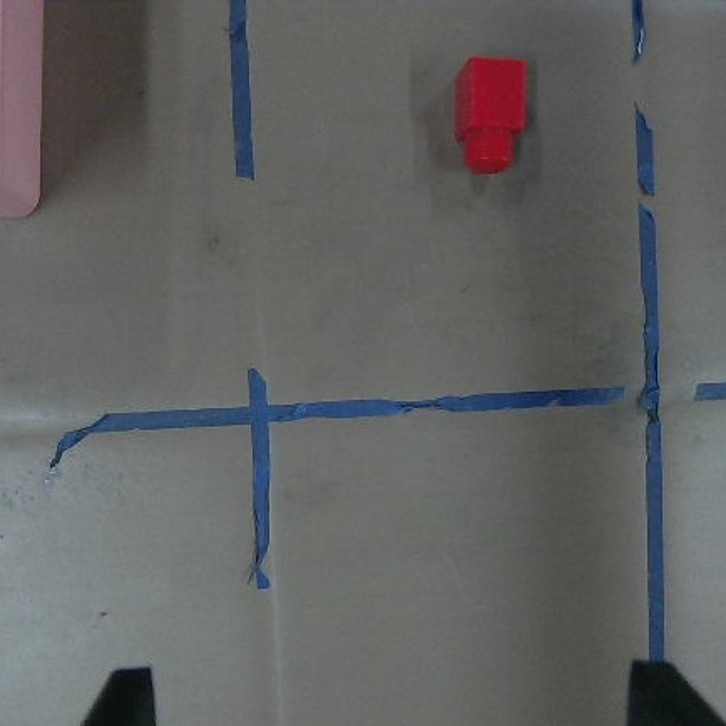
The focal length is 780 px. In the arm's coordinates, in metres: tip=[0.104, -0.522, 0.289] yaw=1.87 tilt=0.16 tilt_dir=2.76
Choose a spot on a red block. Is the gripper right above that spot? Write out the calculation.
Red block: pixel (490, 84)
Going straight down, the gripper lands at: (301, 508)
Gap right in the image ≈ 0.105 m
Gap up in the image ≈ 0.231 m
Image right, in the arm's axes = (cos(yaw), sin(yaw)) = (cos(1.87), sin(1.87)) = (-0.295, 0.956)
Image up, in the arm's axes = (-sin(yaw), cos(yaw)) = (-0.956, -0.295)
Move = gap right × image right + gap up × image up = 0.105 × (-0.295, 0.956) + 0.231 × (-0.956, -0.295) = (-0.252, 0.032) m
New position = tip + move = (0.104, -0.522) + (-0.252, 0.032) = (-0.148, -0.490) m
Length of the move = √((-0.252)² + 0.032²) = 0.254 m
Lined up (within 0.02 m)? 0.254 ≥ 0.02, so no
